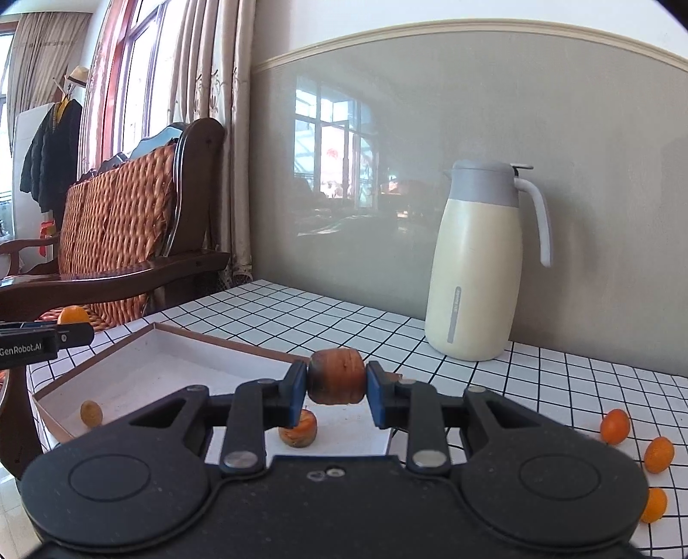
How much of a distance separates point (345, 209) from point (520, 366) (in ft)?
1.45

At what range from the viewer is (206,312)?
56.5 centimetres

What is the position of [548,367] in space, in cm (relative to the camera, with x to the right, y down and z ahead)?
(31.3, 11.2, 39.0)

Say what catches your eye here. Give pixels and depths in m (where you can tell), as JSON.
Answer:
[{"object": "cream thermos jug", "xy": [477, 262], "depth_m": 0.386}, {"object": "checked tablecloth", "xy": [300, 310], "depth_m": 0.594}, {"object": "orange chunk", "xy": [298, 430]}, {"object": "small yellow-orange fruit", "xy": [91, 413], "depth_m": 0.237}, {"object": "brown carrot-like chunk", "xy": [336, 376], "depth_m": 0.126}]

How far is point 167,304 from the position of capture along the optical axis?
0.66 metres

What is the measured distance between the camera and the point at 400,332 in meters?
0.51

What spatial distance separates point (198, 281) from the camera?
72.1 centimetres

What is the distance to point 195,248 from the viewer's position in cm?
72.8

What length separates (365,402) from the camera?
12.81 inches

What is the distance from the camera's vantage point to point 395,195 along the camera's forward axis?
578mm

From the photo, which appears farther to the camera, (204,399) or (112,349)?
(112,349)

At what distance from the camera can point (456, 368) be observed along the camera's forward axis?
40.5 centimetres

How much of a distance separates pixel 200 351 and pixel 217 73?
0.73 m

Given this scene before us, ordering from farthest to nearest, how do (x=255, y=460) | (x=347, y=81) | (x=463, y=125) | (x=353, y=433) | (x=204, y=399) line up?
(x=347, y=81), (x=463, y=125), (x=353, y=433), (x=204, y=399), (x=255, y=460)

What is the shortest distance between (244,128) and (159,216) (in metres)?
0.30

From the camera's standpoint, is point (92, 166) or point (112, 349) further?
point (92, 166)

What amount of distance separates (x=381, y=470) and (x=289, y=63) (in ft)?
2.72

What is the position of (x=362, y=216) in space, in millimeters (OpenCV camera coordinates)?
(52, -149, 628)
